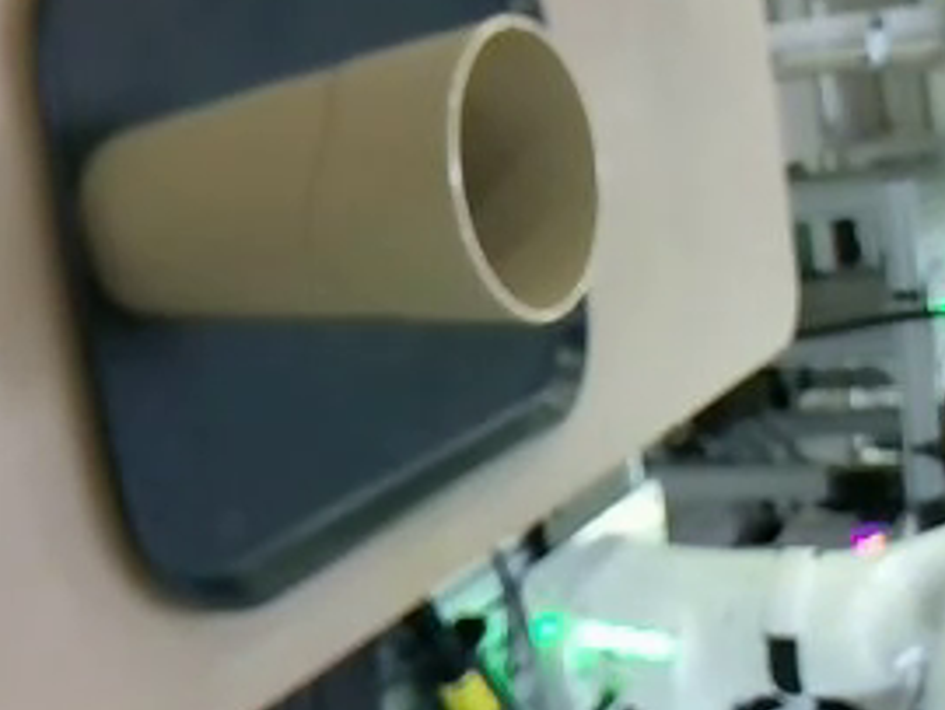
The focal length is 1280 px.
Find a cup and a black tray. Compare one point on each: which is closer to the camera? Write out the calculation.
Cup: at (411, 183), depth ≈ 32.3 cm
Black tray: at (264, 438), depth ≈ 48.4 cm
Compare the depths: 32.3 < 48.4
Closer: cup
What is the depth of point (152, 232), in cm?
38.1
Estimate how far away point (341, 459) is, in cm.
52.7
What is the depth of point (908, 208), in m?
2.23
